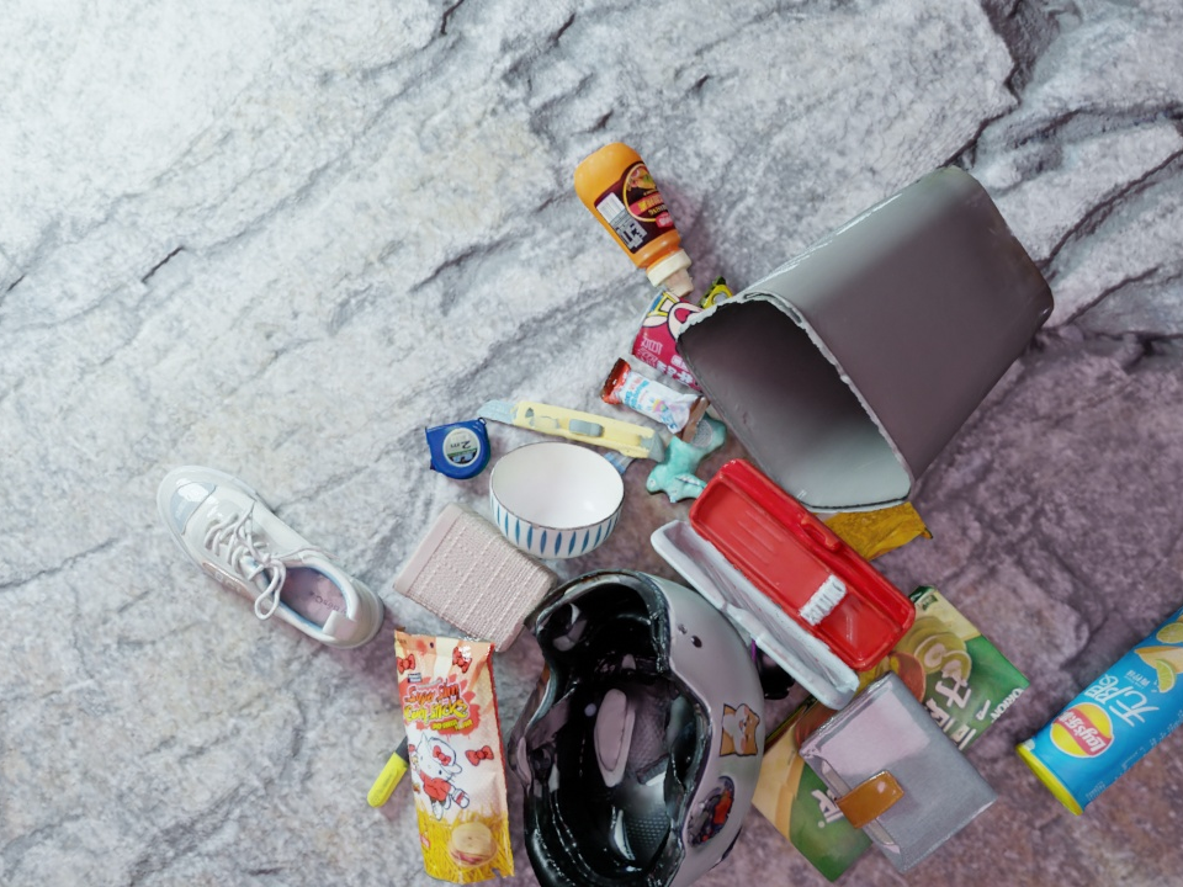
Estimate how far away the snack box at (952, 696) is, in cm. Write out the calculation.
Opposite edges: (778, 831), (979, 630)
Real size across the view ≈ 24.1 cm
Size in the image = √((979 - 778)² + (831 - 630)²) = 284 px
Focal length ≈ 1130 px
Distance from the camera = focal length × real size / size in the image = 1130 × 24.1 / 284 = 95.9 cm
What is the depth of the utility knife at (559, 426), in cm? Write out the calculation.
Opposite edges: (482, 406), (663, 447)
Real size across the view ≈ 16.8 cm
Size in the image = √((663 - 482)² + (447 - 406)²) = 186 px
Distance from the camera = focal length × real size / size in the image = 1130 × 16.8 / 186 = 102.1 cm
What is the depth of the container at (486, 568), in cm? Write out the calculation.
Opposite edges: (420, 541), (527, 616)
Real size across the view ≈ 11.4 cm
Size in the image = √((527 - 420)² + (616 - 541)²) = 131 px
Distance from the camera = focal length × real size / size in the image = 1130 × 11.4 / 131 = 98.3 cm
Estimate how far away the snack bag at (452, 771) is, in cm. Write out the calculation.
Opposite edges: (441, 636), (469, 882)
Real size across the view ≈ 21.1 cm
Size in the image = √((469 - 441)² + (882 - 636)²) = 248 px
Distance from the camera = focal length × real size / size in the image = 1130 × 21.1 / 248 = 96.1 cm
